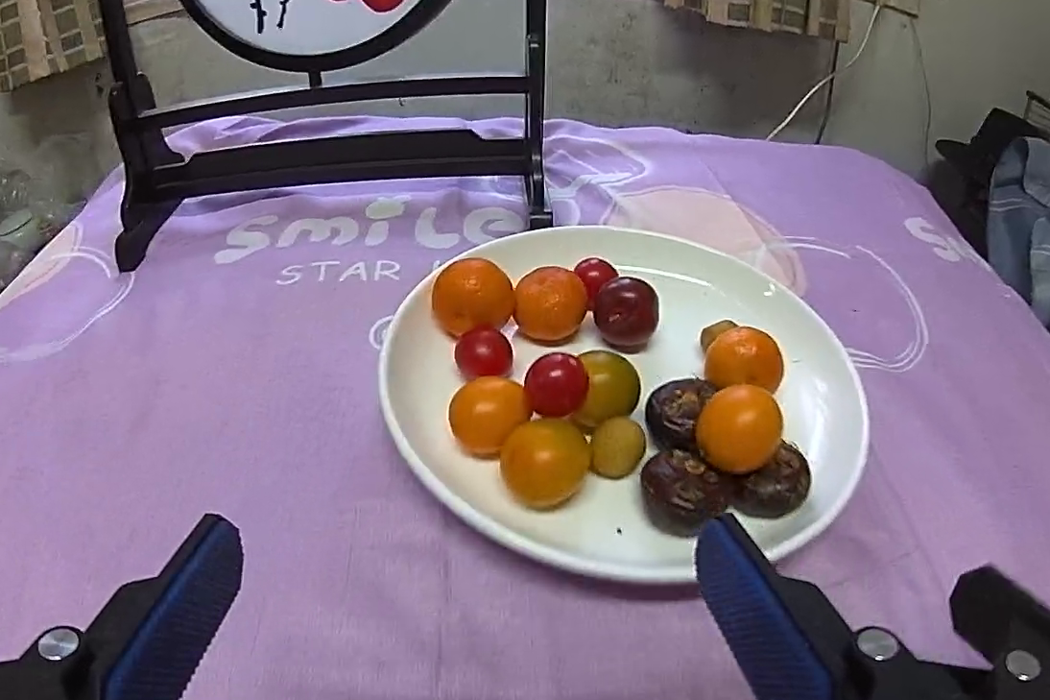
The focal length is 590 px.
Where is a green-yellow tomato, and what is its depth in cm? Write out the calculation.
Position in the image: (609, 388)
Endpoints: (605, 422), (612, 352)
Span in pixels = sqrt((612 - 605)^2 + (422 - 352)^2) = 70 px
Actual span ≈ 3.3 cm
Depth = focal length * actual span / span in pixels = 590 * 3.3 / 70 = 27.8 cm
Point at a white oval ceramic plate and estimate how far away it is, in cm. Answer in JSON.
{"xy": [812, 343], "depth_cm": 30.6}
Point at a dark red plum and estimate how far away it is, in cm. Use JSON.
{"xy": [625, 312], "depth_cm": 31.5}
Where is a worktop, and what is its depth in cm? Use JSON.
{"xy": [190, 403], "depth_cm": 31.2}
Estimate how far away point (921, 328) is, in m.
0.331
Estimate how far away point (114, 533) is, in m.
0.247
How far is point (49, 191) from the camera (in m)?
1.076
